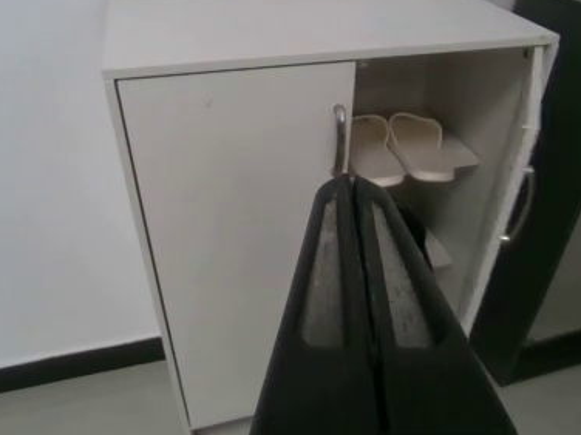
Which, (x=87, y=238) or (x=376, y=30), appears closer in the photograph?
(x=376, y=30)

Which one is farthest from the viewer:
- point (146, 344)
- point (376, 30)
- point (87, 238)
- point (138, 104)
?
point (146, 344)

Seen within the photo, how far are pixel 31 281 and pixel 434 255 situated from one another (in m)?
0.746

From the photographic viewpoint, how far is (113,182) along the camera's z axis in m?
0.875

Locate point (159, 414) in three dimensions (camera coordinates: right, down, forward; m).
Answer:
(-0.272, 0.412, 1.071)

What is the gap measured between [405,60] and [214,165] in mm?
473

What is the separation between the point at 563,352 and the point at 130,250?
0.990m

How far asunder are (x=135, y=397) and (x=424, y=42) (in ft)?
3.024

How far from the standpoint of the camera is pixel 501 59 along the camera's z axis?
27.02 inches

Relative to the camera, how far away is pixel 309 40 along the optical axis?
1.822 ft

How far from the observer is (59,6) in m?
0.704

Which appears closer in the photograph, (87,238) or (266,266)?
(266,266)

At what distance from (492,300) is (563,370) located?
1.141 feet

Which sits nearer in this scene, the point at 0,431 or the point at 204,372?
the point at 204,372

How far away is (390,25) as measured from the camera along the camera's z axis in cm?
60.6

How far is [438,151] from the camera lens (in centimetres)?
78.2

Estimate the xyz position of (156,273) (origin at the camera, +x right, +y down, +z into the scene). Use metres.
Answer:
(-0.162, 0.069, 0.625)

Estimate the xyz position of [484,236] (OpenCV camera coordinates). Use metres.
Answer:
(0.306, 0.031, 0.788)

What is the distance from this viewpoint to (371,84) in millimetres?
893

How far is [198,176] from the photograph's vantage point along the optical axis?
0.566 metres

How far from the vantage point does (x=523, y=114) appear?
2.161 feet

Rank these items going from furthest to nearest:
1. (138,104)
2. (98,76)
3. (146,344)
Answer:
(146,344) > (98,76) > (138,104)

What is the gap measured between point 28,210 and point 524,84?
79.2cm
